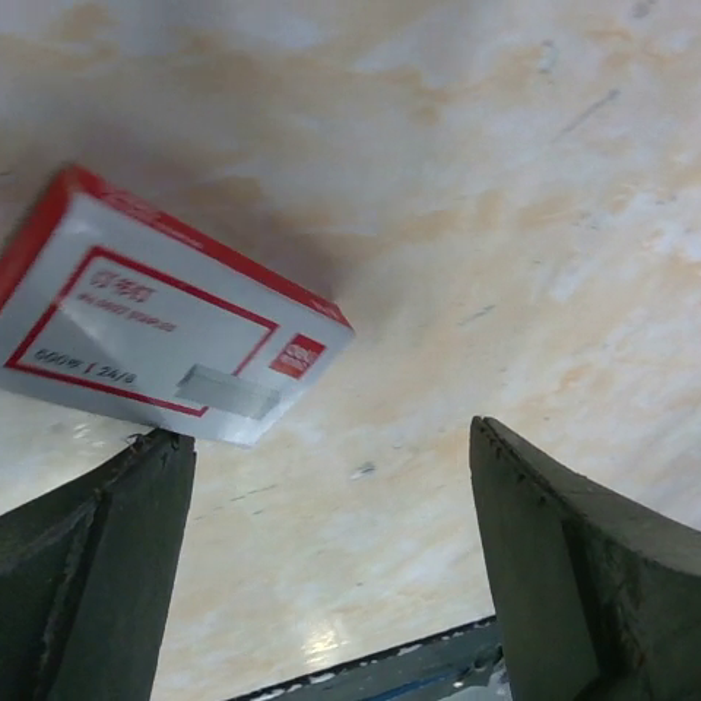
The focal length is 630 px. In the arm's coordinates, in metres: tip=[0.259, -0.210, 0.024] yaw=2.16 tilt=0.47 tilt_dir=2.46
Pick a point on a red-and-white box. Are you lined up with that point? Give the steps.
Red-and-white box: pixel (126, 322)
Where the gripper would land: (299, 386)
Error right in the picture: about -0.037 m
Error up in the picture: about 0.045 m
Picture right, in the arm's axes = (cos(yaw), sin(yaw)) = (cos(2.16), sin(2.16)) = (-0.556, 0.831)
Picture up, in the arm's axes = (-sin(yaw), cos(yaw)) = (-0.831, -0.556)
Move = error right * picture right + error up * picture up = -0.037 * (-0.556, 0.831) + 0.045 * (-0.831, -0.556) = (-0.017, -0.056) m
Target = tip + move = (0.259, -0.210) + (-0.017, -0.056) = (0.242, -0.266) m
Length of the move = sqrt((-0.017)^2 + (-0.056)^2) = 0.059 m
Lined up (within 0.02 m)? 0.059 >= 0.02, so no
